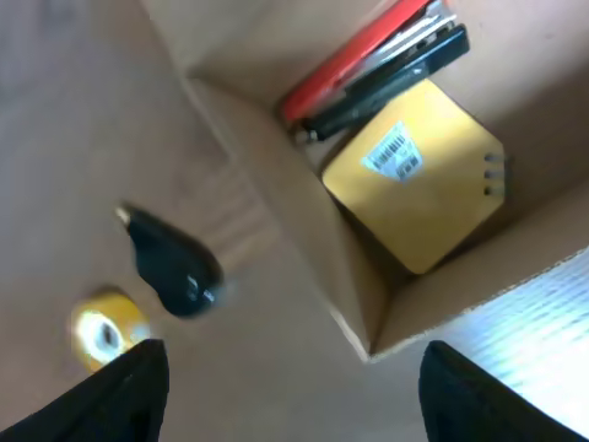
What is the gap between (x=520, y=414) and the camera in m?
0.06

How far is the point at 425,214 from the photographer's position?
0.21 m

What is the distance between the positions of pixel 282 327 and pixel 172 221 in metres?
0.10

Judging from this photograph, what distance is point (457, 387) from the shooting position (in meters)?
0.07

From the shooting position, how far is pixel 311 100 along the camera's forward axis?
0.722 ft

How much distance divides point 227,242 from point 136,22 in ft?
0.55

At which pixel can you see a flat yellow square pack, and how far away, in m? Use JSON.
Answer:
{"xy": [416, 172], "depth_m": 0.214}

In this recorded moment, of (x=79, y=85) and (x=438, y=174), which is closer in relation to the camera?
(x=438, y=174)

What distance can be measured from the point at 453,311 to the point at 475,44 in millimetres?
152

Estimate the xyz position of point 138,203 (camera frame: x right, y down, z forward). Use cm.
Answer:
(-11.3, -1.3, 28.6)

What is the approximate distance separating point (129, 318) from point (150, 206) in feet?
0.28

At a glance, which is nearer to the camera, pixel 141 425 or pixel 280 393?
pixel 141 425

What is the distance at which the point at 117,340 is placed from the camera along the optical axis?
286mm

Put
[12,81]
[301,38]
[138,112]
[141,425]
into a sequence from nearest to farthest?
[141,425] < [301,38] < [138,112] < [12,81]

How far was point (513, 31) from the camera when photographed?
0.21 meters

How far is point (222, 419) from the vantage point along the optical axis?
0.916 ft

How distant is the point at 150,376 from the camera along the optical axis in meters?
0.09

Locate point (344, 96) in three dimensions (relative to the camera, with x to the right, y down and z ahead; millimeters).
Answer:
(27, -67, 215)
